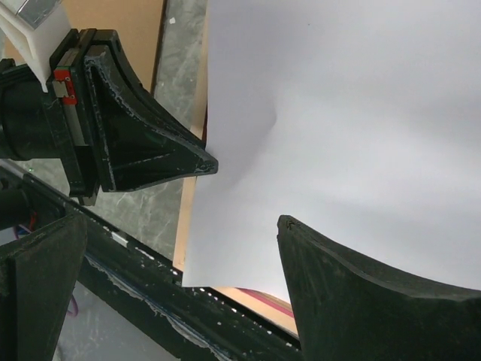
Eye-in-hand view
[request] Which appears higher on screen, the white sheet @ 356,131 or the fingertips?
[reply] the white sheet @ 356,131
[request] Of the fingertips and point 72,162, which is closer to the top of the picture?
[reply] point 72,162
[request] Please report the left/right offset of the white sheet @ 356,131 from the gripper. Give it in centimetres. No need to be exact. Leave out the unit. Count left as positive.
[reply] -13
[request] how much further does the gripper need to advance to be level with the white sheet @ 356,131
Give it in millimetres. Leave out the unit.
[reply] 103
